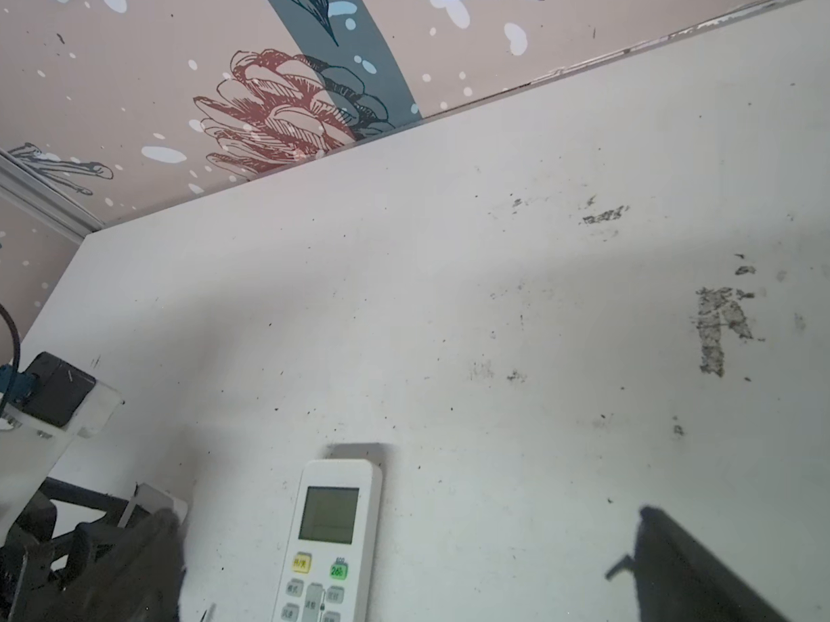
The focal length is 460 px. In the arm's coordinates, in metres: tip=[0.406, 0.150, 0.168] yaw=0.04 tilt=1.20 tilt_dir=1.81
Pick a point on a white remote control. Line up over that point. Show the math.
White remote control: at (319, 617)
Spot straight below the gripper: (563, 602)
Error right in the image ≈ -0.122 m
Error up in the image ≈ -0.001 m
Image right, in the arm's axes = (cos(yaw), sin(yaw)) = (cos(0.04), sin(0.04)) = (0.999, 0.040)
Image up, in the arm's axes = (-sin(yaw), cos(yaw)) = (-0.040, 0.999)
Move = error right * image right + error up * image up = -0.122 * (0.999, 0.040) + (-0.001) * (-0.040, 0.999) = (-0.122, -0.006) m
Target = tip + move = (0.406, 0.150) + (-0.122, -0.006) = (0.284, 0.144) m
Distance to move = sqrt((-0.122)^2 + (-0.006)^2) = 0.122 m
Already lined up (within 0.02 m)? 0.122 >= 0.02, so no
